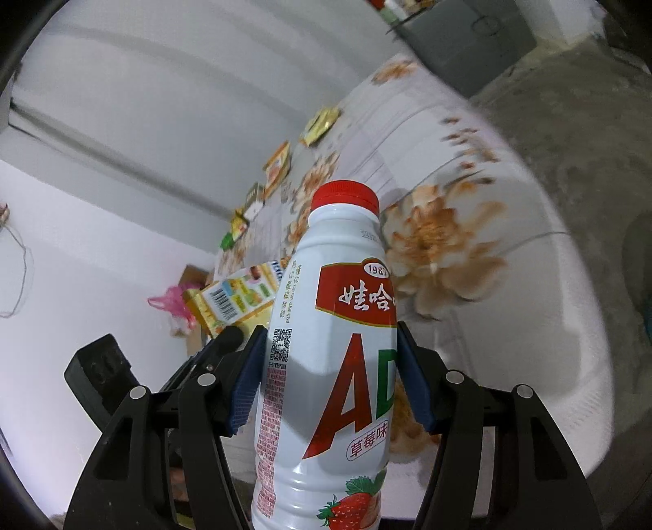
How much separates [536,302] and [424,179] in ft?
0.456

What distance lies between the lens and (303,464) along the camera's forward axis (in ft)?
0.234

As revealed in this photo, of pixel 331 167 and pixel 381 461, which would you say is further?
pixel 331 167

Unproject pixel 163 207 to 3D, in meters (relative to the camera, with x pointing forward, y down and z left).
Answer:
(1.106, -0.369, 0.925)

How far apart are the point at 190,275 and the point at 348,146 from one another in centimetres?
141.5

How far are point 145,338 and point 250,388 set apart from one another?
1750mm

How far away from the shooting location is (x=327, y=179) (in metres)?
0.332

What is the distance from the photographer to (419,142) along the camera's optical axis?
0.214 metres

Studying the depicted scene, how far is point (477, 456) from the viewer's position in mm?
43

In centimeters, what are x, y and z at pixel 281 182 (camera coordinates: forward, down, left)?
(47.0, -18.5, 10.0)

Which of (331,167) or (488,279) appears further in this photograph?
(331,167)

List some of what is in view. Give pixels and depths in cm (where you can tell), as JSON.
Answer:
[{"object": "bottle", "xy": [334, 334], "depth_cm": 9.0}, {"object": "wrapper", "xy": [234, 299]}]

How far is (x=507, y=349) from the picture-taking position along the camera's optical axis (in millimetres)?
113

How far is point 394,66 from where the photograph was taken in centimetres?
30.0

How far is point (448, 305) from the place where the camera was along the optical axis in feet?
0.501

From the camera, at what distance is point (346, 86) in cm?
77.1

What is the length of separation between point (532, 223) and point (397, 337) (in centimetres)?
12.0

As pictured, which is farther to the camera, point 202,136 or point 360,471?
point 202,136
